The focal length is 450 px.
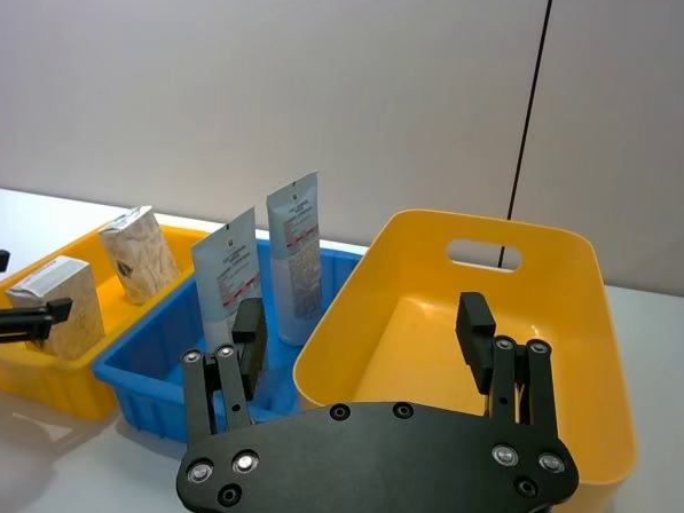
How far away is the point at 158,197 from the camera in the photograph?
2.516 ft

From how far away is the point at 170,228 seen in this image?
563mm

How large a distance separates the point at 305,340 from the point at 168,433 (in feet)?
0.515

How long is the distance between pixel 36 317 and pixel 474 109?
0.498 metres

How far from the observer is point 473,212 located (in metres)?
0.614

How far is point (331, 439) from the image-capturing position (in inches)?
4.58

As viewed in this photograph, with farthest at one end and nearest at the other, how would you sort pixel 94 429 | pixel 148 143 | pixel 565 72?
1. pixel 148 143
2. pixel 565 72
3. pixel 94 429

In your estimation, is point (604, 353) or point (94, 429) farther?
point (94, 429)

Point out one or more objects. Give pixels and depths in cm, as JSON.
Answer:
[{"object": "large yellow bin", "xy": [527, 329], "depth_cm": 50.3}]

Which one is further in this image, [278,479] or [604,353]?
[604,353]

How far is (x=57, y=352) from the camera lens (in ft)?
1.300

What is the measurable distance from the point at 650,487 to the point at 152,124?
0.750m

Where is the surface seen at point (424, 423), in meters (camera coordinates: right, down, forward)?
(0.022, 0.044, 0.119)

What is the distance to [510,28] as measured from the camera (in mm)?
498

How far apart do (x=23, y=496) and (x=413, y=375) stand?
338 mm

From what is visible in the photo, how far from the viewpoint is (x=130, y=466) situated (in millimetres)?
363

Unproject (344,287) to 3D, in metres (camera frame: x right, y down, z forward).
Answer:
(0.002, 0.025, 0.358)

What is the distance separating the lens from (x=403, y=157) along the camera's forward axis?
23.87 inches
